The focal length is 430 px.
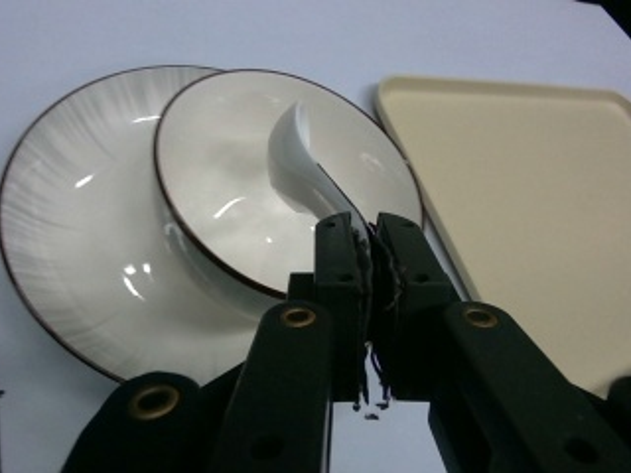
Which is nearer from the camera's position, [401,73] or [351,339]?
[351,339]

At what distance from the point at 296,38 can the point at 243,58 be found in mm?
58

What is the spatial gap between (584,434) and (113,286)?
0.183 meters

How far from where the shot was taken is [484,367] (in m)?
0.061

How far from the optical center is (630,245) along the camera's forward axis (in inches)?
14.27

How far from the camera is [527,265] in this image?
30.1cm

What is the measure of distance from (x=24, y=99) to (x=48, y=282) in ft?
0.386

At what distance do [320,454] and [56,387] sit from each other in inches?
6.41

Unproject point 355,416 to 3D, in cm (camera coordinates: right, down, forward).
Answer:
(2.0, 8.7, 20.5)

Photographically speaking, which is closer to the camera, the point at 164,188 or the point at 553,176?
the point at 164,188

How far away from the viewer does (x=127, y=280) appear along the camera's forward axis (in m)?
0.192

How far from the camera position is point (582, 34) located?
58.1 cm

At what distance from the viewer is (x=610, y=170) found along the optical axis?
414mm

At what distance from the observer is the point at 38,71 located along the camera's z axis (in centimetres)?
23.7

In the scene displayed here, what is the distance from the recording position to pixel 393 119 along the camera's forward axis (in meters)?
0.326

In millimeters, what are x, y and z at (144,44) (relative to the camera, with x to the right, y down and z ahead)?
(-109, -123, 274)

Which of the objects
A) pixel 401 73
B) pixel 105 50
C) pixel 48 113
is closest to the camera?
pixel 48 113

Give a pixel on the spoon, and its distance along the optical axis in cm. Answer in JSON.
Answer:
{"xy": [300, 162], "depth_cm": 15.3}

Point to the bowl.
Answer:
(231,188)
